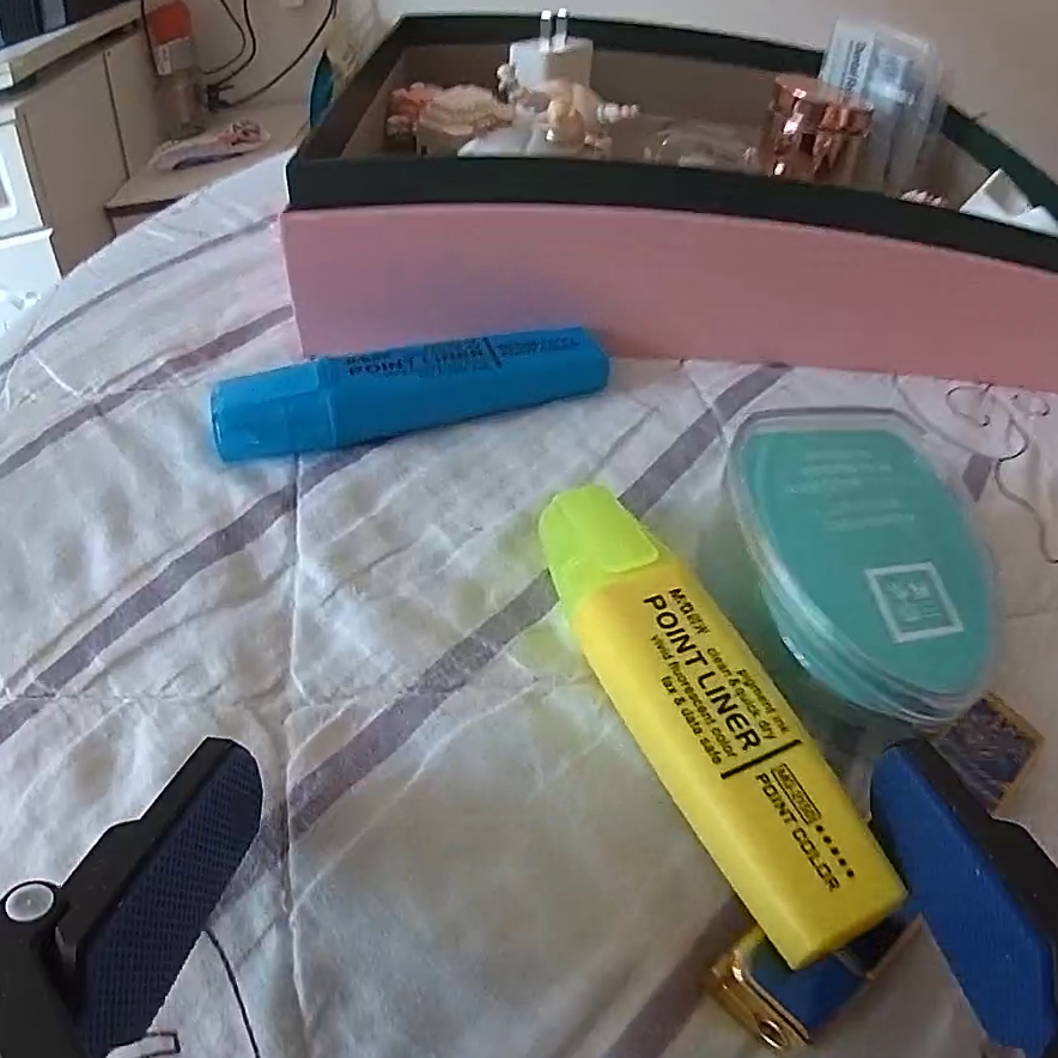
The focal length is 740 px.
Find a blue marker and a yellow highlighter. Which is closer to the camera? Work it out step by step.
Blue marker: at (340, 400), depth ~ 16.7 cm
Yellow highlighter: at (753, 783), depth ~ 10.6 cm
Compare the depths: 10.6 < 16.7
Closer to the camera: yellow highlighter
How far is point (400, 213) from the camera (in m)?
0.170
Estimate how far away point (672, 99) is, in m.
0.350
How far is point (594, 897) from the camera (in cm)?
10.9
